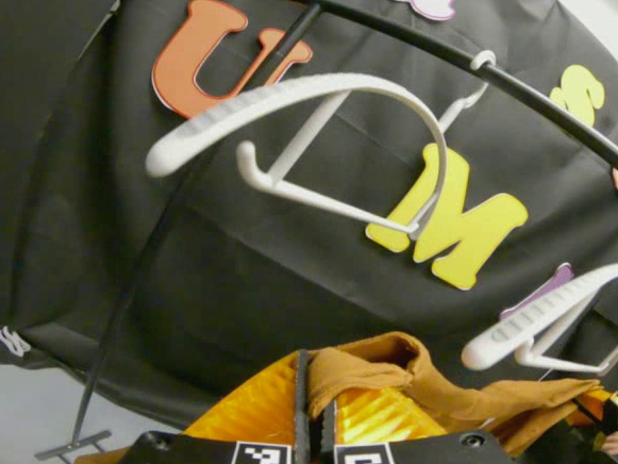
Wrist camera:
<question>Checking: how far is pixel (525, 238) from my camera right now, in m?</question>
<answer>about 0.681 m</answer>
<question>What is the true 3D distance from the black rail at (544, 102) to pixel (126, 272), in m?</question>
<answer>about 0.856 m</answer>
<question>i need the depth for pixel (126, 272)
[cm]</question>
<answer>about 73.9 cm</answer>
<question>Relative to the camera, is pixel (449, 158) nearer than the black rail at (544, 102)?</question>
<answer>no</answer>
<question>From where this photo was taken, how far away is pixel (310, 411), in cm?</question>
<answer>about 9.1 cm</answer>
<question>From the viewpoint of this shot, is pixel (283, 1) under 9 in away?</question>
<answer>no</answer>
